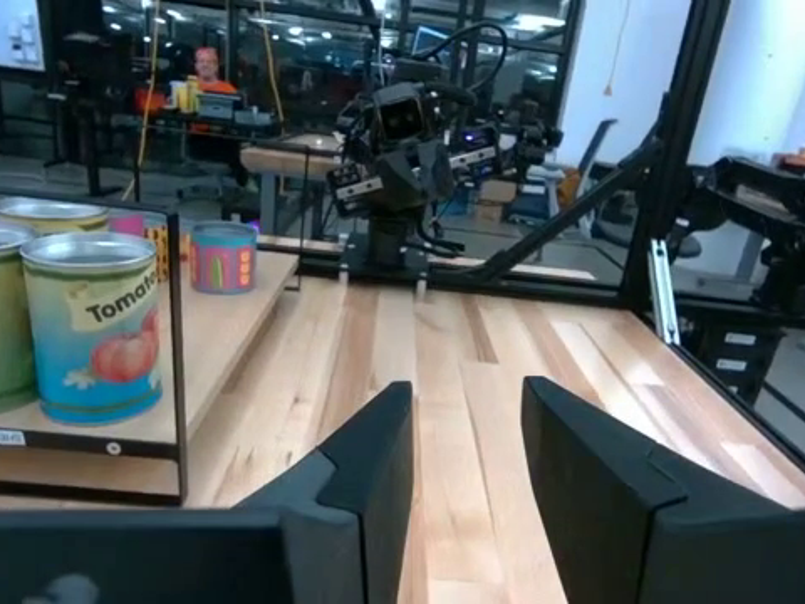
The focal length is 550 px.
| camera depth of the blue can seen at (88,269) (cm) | 28.4 |
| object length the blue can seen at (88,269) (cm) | 11.0 |
